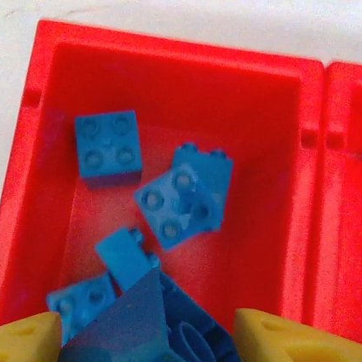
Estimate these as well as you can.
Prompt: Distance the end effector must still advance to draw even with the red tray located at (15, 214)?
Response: The red tray located at (15, 214): 4.3 cm.

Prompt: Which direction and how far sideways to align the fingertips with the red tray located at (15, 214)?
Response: Maybe 5.0 cm to the left.

